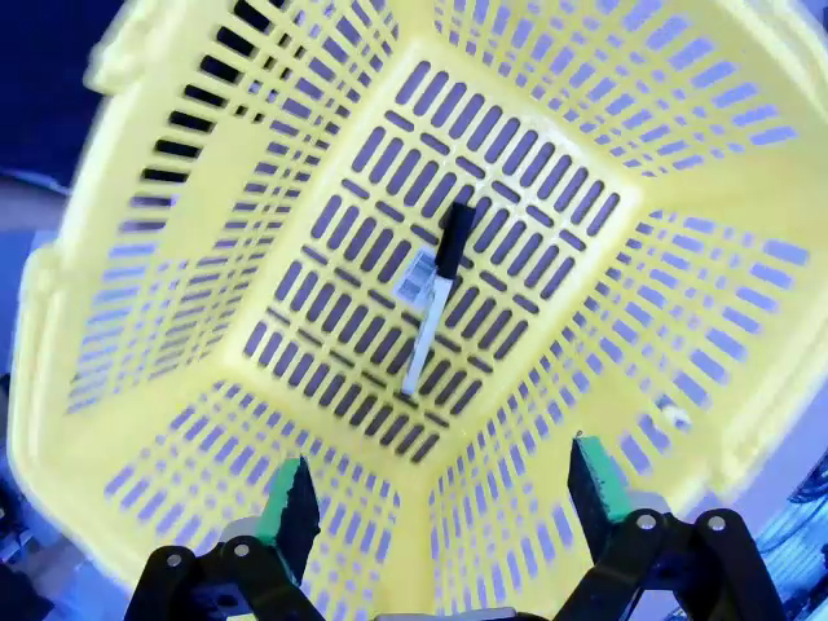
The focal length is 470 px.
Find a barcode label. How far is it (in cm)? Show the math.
Location: (412, 290)
Edge pixels: (408, 303), (423, 249)
Apparent span = sqrt((423 - 408)**2 + (303 - 249)**2) = 56 px
Actual span ~ 3.7 cm
Depth = focal length * actual span / apparent span = 470 * 3.7 / 56 = 31.1 cm
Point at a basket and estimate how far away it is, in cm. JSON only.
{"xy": [220, 311], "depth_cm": 29.4}
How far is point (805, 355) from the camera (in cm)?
12.2
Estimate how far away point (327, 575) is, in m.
0.244
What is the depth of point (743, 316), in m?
0.158
